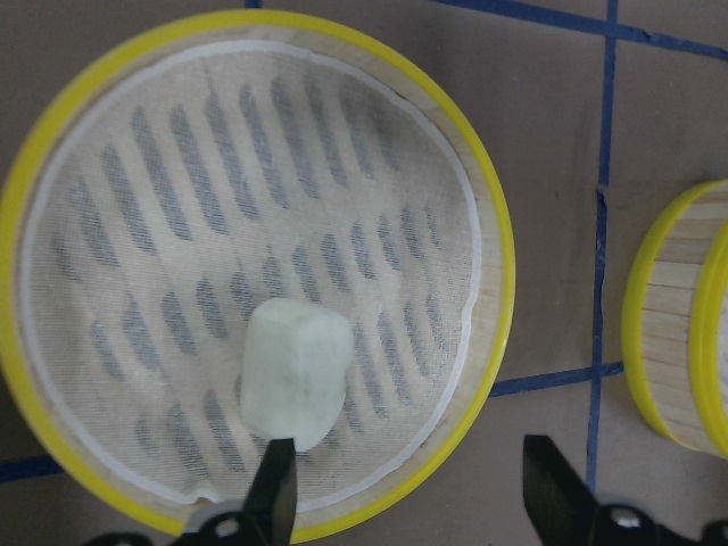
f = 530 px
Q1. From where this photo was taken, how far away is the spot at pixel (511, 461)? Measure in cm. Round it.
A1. approximately 36 cm

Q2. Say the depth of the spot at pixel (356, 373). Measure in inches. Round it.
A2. approximately 11 in

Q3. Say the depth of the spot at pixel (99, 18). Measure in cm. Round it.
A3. approximately 23 cm

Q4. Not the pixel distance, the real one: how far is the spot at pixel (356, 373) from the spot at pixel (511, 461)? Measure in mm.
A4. approximately 156 mm

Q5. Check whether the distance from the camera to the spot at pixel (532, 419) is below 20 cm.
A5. no

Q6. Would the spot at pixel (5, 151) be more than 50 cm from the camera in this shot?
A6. no

